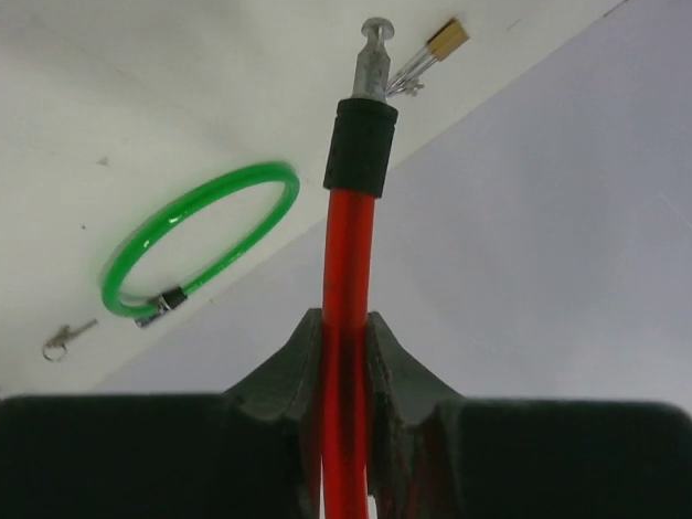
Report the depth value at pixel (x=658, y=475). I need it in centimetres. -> 3 centimetres
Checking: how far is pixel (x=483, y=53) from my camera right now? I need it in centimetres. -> 40 centimetres
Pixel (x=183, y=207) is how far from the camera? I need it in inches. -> 12 inches
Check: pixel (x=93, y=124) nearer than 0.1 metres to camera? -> no
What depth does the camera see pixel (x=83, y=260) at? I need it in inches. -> 11 inches
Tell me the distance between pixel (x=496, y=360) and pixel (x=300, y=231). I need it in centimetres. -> 32 centimetres
